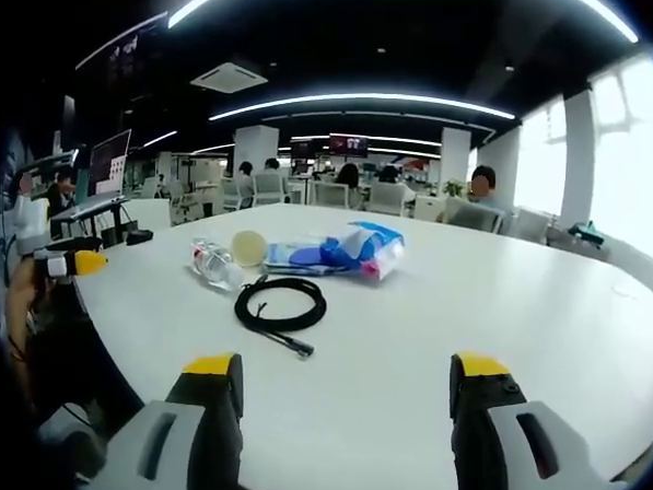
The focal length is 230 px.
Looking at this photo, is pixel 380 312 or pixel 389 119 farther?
pixel 389 119

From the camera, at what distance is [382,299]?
346 millimetres

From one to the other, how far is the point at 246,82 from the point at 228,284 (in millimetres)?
3864

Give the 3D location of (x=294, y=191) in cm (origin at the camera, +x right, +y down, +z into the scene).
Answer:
(-51.6, -86.2, 364.7)

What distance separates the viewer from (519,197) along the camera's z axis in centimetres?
275.2

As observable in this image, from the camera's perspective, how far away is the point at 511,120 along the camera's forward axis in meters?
2.918

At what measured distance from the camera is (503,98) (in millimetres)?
2502

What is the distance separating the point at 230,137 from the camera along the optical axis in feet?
16.695

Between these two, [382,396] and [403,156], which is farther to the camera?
[403,156]

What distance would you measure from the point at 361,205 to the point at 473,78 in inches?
113.16

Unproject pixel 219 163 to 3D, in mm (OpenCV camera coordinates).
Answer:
(-2735, -2086, 5146)

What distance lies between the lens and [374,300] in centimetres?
34.2

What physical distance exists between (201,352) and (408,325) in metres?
0.257

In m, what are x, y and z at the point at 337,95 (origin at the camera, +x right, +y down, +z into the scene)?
(0.173, -2.776, 3.616)

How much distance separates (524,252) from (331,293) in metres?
0.845

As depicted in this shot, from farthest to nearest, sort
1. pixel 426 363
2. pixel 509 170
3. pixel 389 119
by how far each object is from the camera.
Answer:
pixel 389 119 > pixel 509 170 > pixel 426 363

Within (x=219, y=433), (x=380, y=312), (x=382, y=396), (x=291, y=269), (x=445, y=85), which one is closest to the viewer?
(x=219, y=433)

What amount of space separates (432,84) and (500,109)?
4.955ft

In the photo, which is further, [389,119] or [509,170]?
[389,119]

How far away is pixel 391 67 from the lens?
2.677m

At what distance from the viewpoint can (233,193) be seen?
11.409 feet

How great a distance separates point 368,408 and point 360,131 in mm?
5718

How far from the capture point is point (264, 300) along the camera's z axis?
0.323 metres
